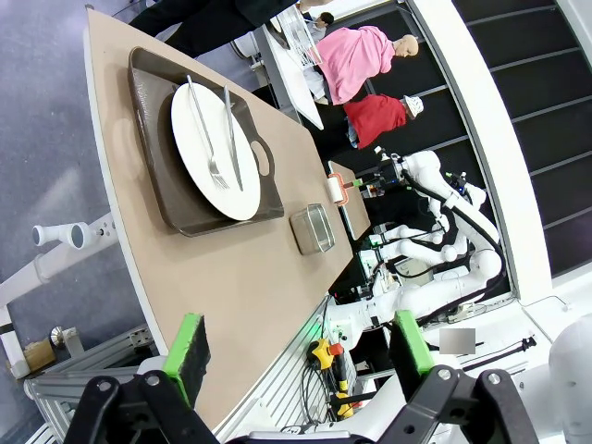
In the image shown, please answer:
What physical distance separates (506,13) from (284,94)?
14.487 ft

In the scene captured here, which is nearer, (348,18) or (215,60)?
(215,60)

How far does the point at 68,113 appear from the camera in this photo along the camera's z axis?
1.181 metres

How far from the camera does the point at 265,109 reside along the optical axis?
924 mm

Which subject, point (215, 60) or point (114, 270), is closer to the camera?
point (114, 270)

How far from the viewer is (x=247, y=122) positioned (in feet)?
2.354

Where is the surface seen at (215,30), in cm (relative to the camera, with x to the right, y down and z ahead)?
(-33.8, -82.6, 122.4)

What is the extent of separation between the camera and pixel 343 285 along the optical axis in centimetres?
230.6

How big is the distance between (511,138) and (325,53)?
3394 mm

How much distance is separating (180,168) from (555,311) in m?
4.983

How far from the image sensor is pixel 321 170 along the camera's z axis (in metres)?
1.369

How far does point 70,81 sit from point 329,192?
130.6 centimetres

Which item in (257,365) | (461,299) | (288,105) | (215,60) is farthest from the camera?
(215,60)

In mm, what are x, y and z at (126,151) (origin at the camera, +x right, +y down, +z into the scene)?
(-208, -93, 371)

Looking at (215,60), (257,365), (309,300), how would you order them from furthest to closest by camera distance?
(215,60)
(309,300)
(257,365)

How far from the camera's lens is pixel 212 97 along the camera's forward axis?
0.581m

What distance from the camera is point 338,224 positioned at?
131.7 centimetres

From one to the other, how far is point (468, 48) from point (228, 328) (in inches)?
195.98

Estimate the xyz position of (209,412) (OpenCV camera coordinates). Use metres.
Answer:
(-0.104, 0.224, 0.356)

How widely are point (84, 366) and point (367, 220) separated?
2761mm

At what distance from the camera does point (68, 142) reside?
1.161 meters

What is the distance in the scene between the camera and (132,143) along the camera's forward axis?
0.384 m

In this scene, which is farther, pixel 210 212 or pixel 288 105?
pixel 288 105
